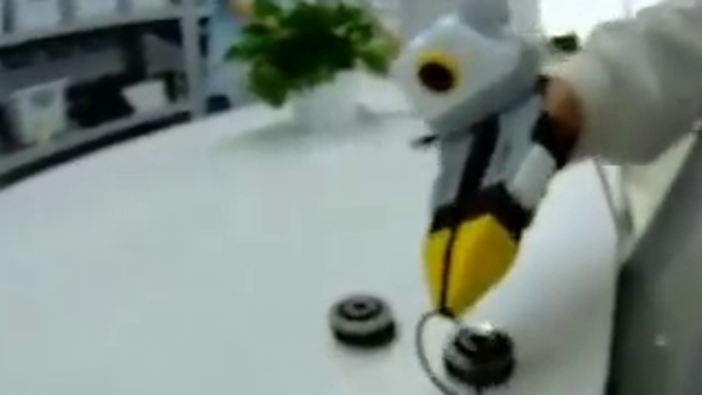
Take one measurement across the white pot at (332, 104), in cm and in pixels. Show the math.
Real span ≈ 14.5 cm
Edges: (293, 123), (355, 94)
Span in the image = √((355 - 293)² + (123 - 94)²) = 68 px
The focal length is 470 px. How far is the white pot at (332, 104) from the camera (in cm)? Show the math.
Distance = focal length · real span / span in the image = 470 · 14.5 / 68 = 100.2 cm
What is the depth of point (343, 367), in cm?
27.6
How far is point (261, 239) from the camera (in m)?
0.456
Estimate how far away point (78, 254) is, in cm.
44.0
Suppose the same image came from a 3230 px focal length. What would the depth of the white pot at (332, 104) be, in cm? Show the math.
Distance = focal length · real span / span in the image = 3230 · 14.5 / 68 = 688.8 cm
